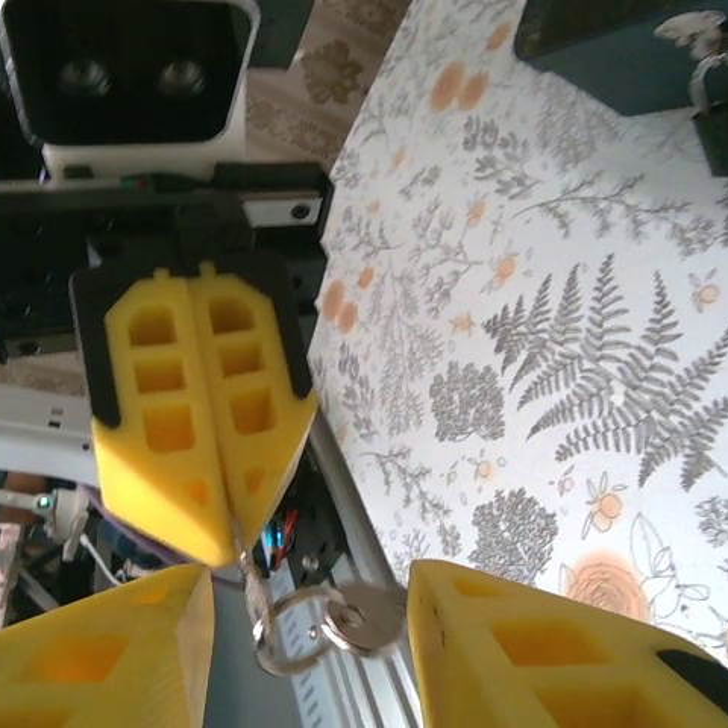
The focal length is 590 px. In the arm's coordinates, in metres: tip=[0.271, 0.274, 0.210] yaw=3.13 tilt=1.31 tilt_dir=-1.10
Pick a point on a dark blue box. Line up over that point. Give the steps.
Dark blue box: pixel (610, 41)
Where the gripper would land: right of the picture
Gap right in the picture: about 0.040 m, after correcting for the viewing angle (in raw pixels, the point is left of the landing spot)
Gap up in the picture: about 0.214 m
Picture right, in the arm's axes = (cos(yaw), sin(yaw)) = (cos(3.13), sin(3.13)) = (-1.000, 0.012)
Picture up, in the arm's axes = (-sin(yaw), cos(yaw)) = (-0.012, -1.000)
Move = gap right * picture right + gap up * picture up = 0.040 * (-1.000, 0.012) + 0.214 * (-0.012, -1.000) = (-0.043, -0.214) m
Goal = tip + move = (0.271, 0.274) + (-0.043, -0.214) = (0.228, 0.060) m
Distance to move = sqrt((-0.043)^2 + (-0.214)^2) = 0.218 m
Lined up before the move (within 0.02 m)? 0.218 >= 0.02, so no
